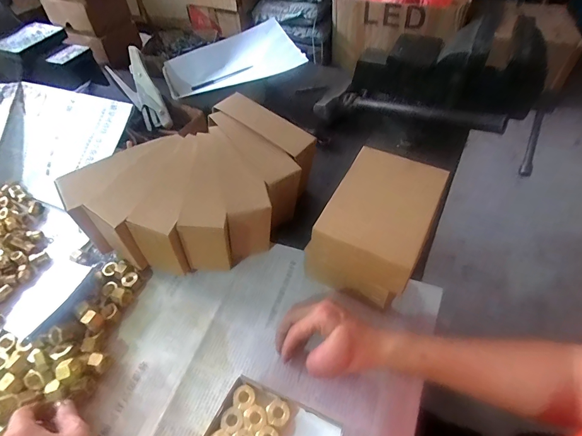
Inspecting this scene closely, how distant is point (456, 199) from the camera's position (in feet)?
5.421

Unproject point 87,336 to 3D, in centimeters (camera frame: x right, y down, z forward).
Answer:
(-24.9, 14.5, 43.4)

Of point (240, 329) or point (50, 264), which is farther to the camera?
point (50, 264)

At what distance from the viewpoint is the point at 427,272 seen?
3.887ft

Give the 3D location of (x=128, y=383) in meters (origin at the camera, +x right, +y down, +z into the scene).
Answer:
(-0.191, 0.194, 0.416)

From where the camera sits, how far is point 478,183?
61.96 inches

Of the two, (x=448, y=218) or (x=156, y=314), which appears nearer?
(x=156, y=314)

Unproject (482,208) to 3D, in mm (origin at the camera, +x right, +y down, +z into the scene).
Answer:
(912, -47, 1693)

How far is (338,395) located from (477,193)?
4.871 feet

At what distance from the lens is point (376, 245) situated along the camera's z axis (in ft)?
1.285

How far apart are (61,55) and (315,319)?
675 mm

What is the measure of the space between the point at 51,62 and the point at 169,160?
39.2 centimetres

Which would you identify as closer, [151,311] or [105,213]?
[105,213]

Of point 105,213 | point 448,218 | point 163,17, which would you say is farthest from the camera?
point 163,17

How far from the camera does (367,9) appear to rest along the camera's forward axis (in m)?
1.502

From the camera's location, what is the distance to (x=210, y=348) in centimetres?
44.1

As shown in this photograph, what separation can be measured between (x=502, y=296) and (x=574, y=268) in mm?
264

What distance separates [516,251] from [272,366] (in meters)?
1.075

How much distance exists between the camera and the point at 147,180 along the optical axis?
17.23 inches

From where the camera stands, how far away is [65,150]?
56.0 cm

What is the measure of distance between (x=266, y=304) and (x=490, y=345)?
0.267 meters

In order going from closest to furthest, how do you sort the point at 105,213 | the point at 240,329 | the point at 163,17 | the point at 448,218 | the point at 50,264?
1. the point at 105,213
2. the point at 240,329
3. the point at 50,264
4. the point at 448,218
5. the point at 163,17

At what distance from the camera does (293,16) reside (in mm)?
1628
